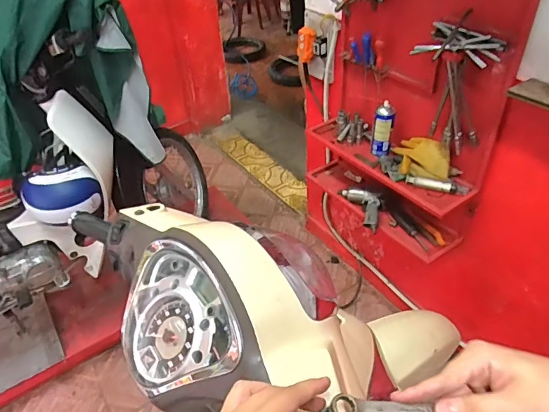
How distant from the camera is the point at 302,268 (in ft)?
1.829

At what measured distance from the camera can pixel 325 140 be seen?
1.522 m

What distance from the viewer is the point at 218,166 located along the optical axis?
2636mm

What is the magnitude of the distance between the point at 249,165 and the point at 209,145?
35.5 centimetres

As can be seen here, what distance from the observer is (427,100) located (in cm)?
126.3

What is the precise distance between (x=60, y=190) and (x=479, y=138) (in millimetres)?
1250

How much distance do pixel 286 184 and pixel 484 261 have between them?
127.3cm

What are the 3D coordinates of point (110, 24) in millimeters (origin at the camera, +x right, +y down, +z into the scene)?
(-440, -486, 1170)

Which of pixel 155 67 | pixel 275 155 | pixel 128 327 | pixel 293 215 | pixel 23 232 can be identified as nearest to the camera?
pixel 128 327

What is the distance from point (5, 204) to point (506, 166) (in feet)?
5.080

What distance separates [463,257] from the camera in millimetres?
1424

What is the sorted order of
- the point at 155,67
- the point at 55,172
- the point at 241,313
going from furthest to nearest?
the point at 155,67, the point at 55,172, the point at 241,313

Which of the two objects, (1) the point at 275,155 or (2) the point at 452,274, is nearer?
(2) the point at 452,274

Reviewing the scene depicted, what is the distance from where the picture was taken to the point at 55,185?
137.3 centimetres

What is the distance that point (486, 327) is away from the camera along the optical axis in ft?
4.774

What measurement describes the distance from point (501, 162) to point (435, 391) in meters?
0.971

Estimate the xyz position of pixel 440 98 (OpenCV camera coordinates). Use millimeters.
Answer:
(462, -301, 1218)

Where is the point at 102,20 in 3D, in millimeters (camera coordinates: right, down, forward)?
(-451, -487, 1144)

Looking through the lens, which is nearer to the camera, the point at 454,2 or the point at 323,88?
the point at 454,2

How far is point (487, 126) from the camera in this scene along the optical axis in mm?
1139

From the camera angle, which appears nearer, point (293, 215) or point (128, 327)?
point (128, 327)

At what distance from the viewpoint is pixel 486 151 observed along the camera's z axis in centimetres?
118.1

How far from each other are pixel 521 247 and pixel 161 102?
2152 mm
